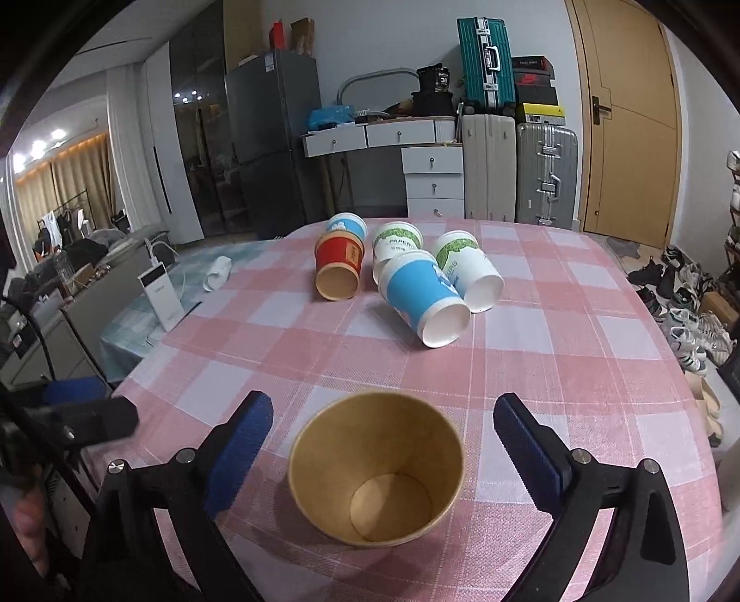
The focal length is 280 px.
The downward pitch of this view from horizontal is 32 deg.
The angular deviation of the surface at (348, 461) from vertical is 3 deg.
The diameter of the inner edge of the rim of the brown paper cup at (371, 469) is 67 mm.
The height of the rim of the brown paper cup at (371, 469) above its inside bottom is 81 mm.
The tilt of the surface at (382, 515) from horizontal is 2 deg.
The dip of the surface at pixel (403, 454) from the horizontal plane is 88 deg.
